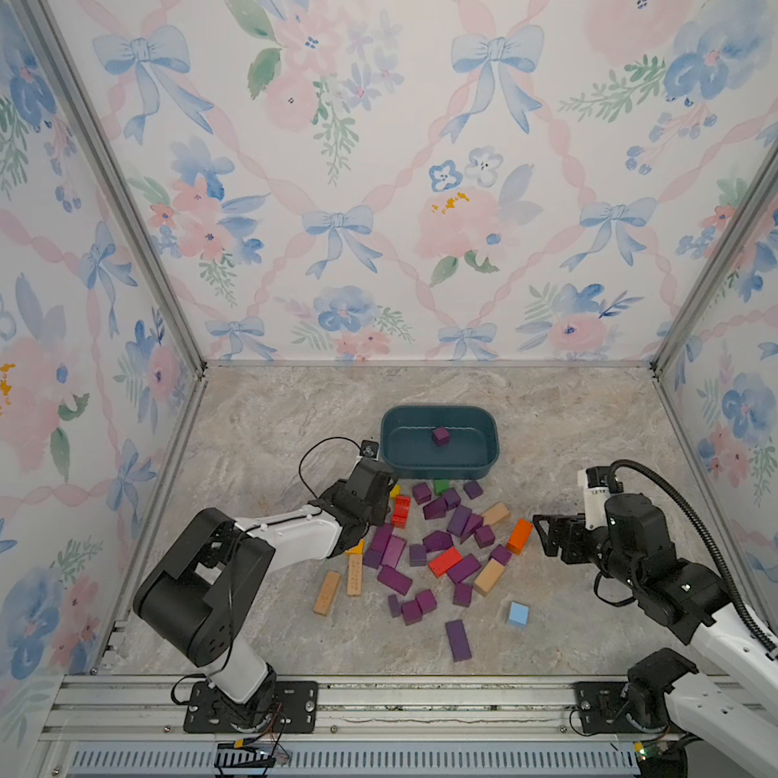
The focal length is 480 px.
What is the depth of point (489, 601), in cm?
86.7
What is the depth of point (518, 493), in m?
1.006
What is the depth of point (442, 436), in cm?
106.2
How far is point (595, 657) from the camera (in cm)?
81.0
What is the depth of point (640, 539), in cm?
59.7
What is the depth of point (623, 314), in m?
1.154
